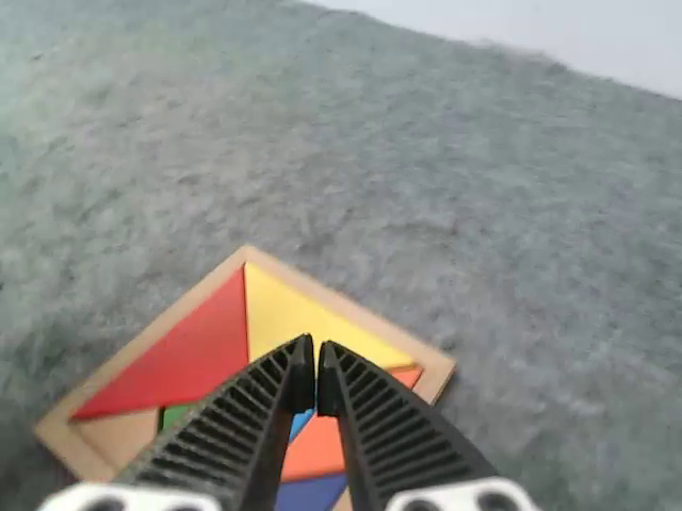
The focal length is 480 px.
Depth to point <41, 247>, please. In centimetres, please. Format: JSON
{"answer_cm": 24.6}
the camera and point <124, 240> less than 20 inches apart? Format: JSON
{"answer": true}
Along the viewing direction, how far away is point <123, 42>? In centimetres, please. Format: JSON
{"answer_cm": 39.7}
